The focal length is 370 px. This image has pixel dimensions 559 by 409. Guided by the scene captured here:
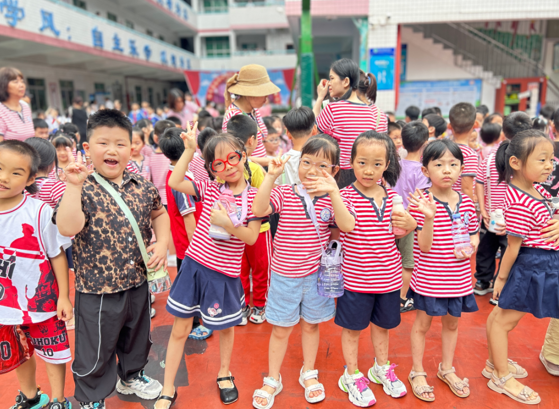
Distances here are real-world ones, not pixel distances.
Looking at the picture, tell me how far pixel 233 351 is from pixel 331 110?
1.97 meters

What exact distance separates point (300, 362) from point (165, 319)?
1.25 meters

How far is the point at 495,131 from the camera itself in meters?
4.13

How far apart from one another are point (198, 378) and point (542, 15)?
11012 mm

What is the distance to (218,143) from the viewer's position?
194 centimetres

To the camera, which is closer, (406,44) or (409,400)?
(409,400)

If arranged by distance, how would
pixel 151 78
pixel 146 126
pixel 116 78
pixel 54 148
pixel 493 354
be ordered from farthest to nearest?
pixel 151 78 > pixel 116 78 > pixel 146 126 > pixel 54 148 > pixel 493 354

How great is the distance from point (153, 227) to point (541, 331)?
290 centimetres

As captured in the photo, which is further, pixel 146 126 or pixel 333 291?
pixel 146 126

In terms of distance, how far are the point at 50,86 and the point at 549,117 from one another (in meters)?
14.5

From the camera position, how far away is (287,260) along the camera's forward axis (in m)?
2.00

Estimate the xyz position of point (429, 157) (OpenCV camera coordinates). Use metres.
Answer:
(0.86, -0.27, 2.12)

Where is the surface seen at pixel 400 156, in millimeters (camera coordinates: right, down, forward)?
(1132, -448, 3443)

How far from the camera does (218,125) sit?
419cm

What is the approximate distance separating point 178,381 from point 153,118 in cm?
900

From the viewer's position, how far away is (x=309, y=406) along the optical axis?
2093 mm

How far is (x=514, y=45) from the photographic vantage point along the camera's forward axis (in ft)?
42.1

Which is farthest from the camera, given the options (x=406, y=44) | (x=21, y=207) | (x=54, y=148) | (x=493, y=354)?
(x=406, y=44)

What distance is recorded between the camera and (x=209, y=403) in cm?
213

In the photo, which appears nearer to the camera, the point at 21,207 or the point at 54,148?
the point at 21,207

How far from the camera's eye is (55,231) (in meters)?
1.87

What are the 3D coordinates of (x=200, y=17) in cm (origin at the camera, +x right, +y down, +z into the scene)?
(-499, -1173, 2315)

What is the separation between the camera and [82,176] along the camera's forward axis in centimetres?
163
